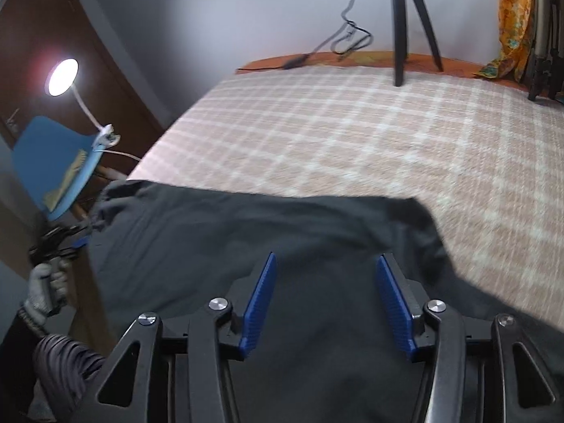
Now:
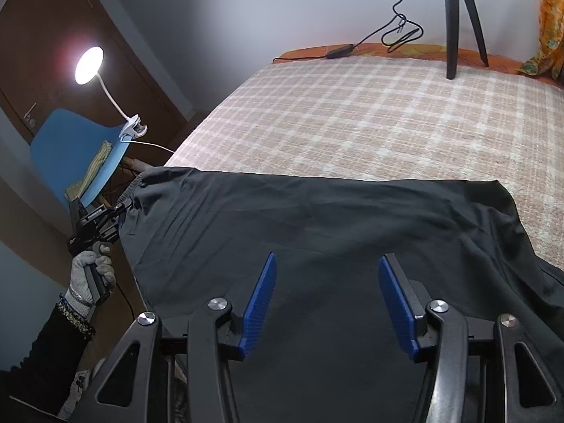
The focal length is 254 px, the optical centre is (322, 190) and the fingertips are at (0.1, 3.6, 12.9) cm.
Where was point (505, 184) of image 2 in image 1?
[436, 200]
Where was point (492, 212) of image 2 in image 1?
[411, 232]
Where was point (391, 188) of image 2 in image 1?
[309, 205]
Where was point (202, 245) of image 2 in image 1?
[149, 256]
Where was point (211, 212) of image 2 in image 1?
[158, 225]
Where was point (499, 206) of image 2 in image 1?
[420, 225]
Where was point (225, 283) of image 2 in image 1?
[164, 292]
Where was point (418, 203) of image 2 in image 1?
[332, 220]
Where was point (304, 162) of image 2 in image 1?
[240, 177]
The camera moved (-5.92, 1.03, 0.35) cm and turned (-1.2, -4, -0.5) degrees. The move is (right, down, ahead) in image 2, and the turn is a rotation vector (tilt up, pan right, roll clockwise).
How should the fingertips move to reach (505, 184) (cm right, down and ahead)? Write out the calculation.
Same point in image 1: (436, 200)
Lens distortion: too large to triangulate
Depth by eye ~ 19.8 cm
Right of the camera ~ 17.6 cm
Down from the camera ~ -0.5 cm
From the fingertips = (right, down, depth) - fingertips = (17.6, -0.5, 19.8) - (0.1, 3.6, 12.9) = (17.5, -4.1, 6.9) cm
Between the fingers? no
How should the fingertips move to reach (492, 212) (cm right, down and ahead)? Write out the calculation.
Same point in image 1: (411, 232)
Lens distortion: too large to triangulate
Depth by eye ~ 16.7 cm
Right of the camera ~ 13.4 cm
Down from the camera ~ 1.7 cm
From the fingertips = (right, down, depth) - fingertips = (13.4, 1.7, 16.7) - (0.1, 3.6, 12.9) = (13.3, -1.9, 3.8) cm
Between the fingers? no
